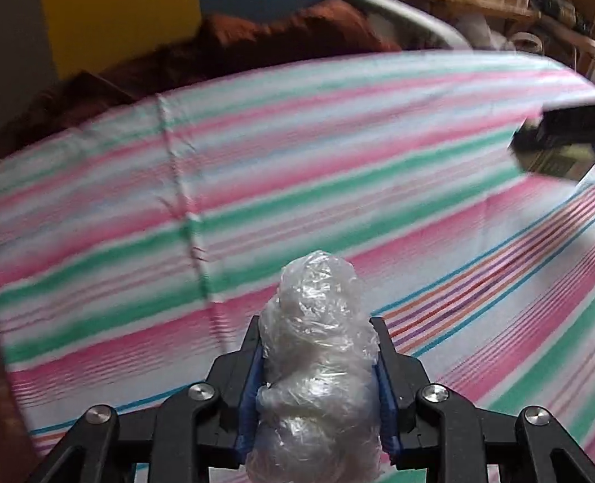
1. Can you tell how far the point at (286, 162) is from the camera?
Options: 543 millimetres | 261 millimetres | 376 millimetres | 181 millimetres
261 millimetres
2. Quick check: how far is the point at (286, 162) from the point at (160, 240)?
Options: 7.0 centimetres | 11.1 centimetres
11.1 centimetres
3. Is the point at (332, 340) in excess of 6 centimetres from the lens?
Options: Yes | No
Yes
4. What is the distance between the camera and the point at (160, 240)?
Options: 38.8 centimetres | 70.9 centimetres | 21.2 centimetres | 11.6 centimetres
21.2 centimetres
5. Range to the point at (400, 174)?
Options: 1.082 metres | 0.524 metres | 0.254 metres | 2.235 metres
0.254 metres
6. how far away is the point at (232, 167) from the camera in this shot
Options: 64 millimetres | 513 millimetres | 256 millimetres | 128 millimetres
256 millimetres
